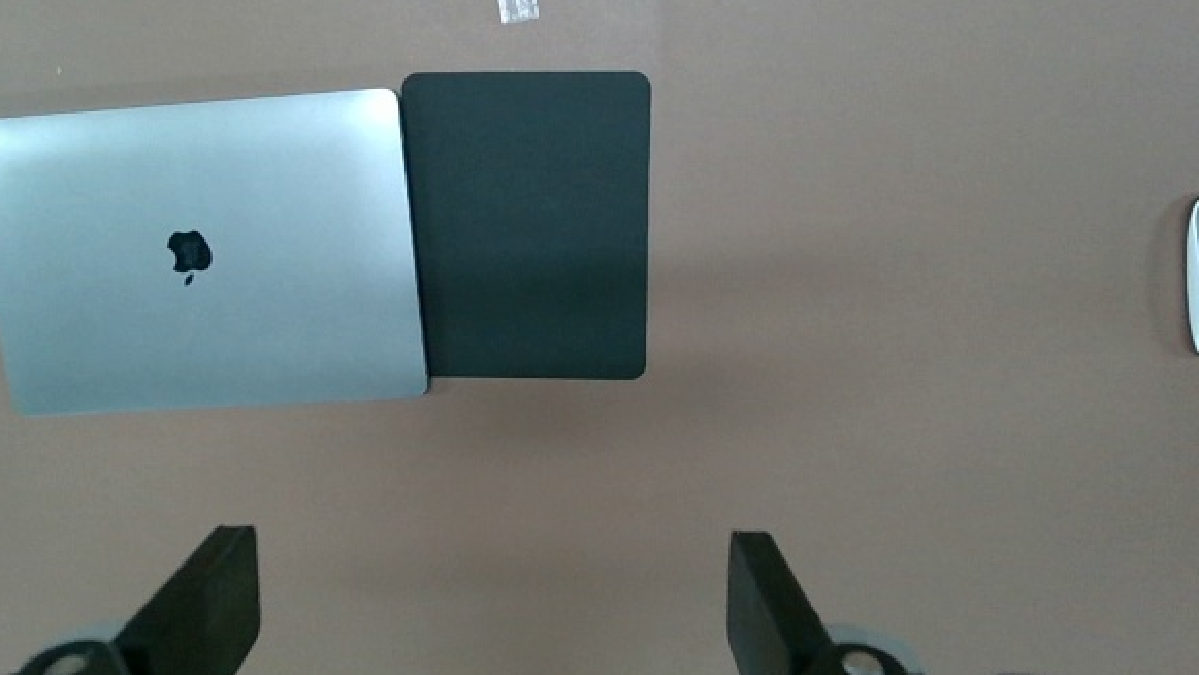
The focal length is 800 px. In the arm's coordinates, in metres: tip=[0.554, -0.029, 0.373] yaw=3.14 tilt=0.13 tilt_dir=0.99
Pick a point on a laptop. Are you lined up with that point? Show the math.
Laptop: pixel (188, 252)
Spot straight below the gripper: (569, 230)
Offset right in the picture ≈ -0.255 m
Offset up in the picture ≈ -0.011 m
Picture right, in the arm's axes = (cos(yaw), sin(yaw)) = (cos(3.14), sin(3.14)) = (-1.000, 0.002)
Picture up, in the arm's axes = (-sin(yaw), cos(yaw)) = (-0.002, -1.000)
Move = offset right × picture right + offset up × picture up = -0.255 × (-1.000, 0.002) + (-0.011) × (-0.002, -1.000) = (0.255, 0.010) m
Target = tip + move = (0.554, -0.029) + (0.255, 0.010) = (0.809, -0.019) m
Distance to move = √(0.255² + 0.010²) = 0.255 m
Lined up (within 0.02 m)? 0.255 ≥ 0.02, so no
